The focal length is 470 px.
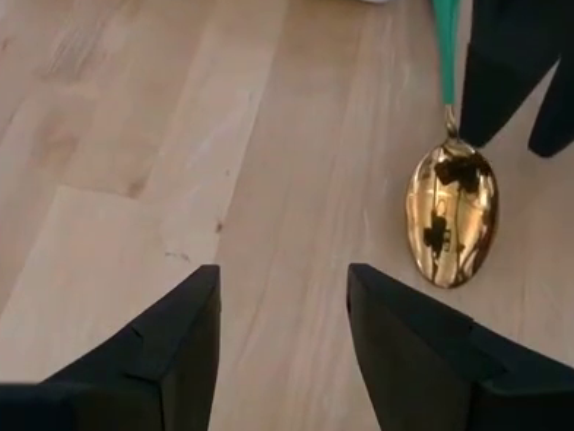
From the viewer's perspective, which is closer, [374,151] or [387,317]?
[387,317]

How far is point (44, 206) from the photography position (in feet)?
0.77

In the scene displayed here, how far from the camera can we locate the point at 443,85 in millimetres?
265

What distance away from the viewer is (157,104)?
0.26 metres

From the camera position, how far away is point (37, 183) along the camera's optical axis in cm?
24.1

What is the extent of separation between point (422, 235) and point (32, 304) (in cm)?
18.6

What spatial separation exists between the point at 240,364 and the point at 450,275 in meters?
0.10

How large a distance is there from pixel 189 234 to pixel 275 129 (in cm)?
7.4

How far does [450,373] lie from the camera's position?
2.61 inches

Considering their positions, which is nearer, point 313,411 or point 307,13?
point 313,411

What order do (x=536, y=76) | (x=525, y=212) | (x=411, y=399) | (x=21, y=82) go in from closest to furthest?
(x=411, y=399) < (x=536, y=76) < (x=525, y=212) < (x=21, y=82)

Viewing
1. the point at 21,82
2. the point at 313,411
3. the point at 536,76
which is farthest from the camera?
the point at 21,82

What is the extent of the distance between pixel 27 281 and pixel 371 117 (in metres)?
0.20

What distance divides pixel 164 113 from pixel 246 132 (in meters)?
0.05

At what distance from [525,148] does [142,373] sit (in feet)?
0.79

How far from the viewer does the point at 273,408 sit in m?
0.20

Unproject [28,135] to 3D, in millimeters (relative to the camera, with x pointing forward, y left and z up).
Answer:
(254, 147, 46)

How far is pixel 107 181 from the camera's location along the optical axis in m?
0.24

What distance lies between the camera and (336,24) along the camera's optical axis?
0.932 feet

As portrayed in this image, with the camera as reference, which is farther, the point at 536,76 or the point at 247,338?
the point at 247,338

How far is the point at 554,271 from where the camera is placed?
0.22 meters

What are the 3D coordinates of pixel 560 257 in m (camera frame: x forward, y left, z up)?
(0.227, -0.123, -0.019)

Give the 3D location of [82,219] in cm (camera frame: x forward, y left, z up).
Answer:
(23.3, 10.5, -0.2)
